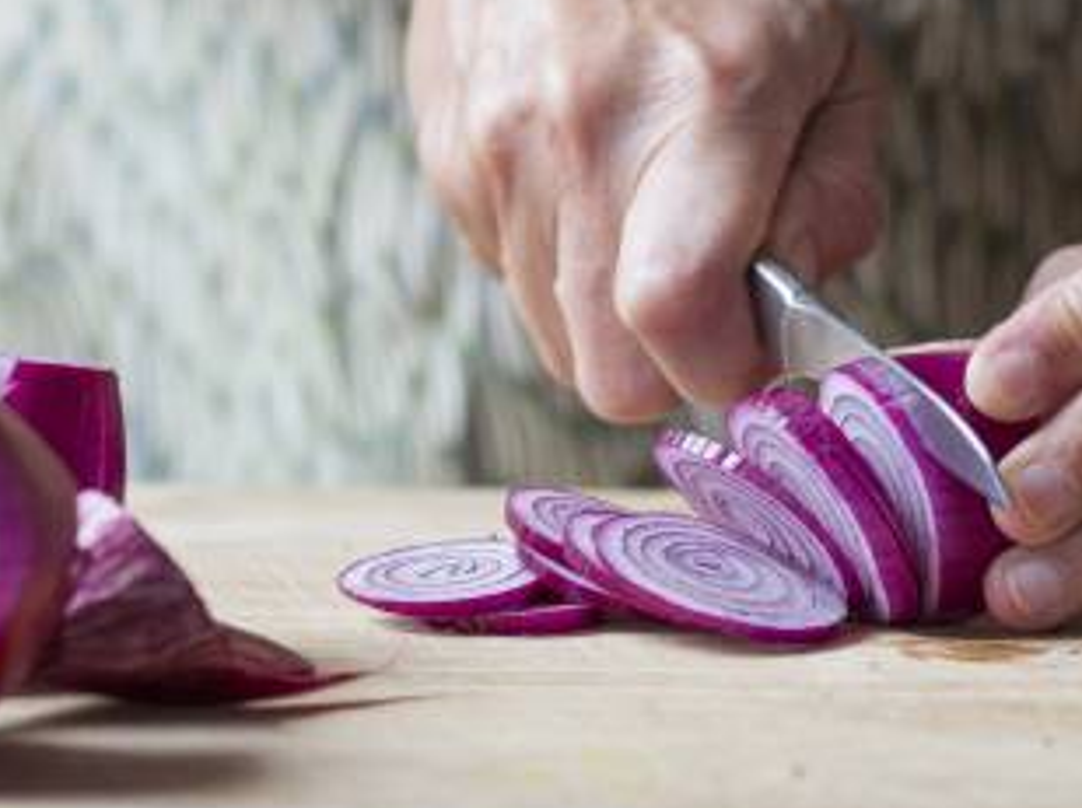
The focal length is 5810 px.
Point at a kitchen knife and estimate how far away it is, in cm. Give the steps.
Pixel: (849, 344)
Endpoints: (751, 278), (1006, 487)
Size in the image = √((1006 - 751)² + (487 - 278)²) = 330 px
Actual size ≈ 5.7 cm
Distance = focal length · actual size / size in the image = 5810 · 5.7 / 330 = 100.4 cm
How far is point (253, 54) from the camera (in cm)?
125.5
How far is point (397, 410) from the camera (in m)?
1.243
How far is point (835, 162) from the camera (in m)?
1.057
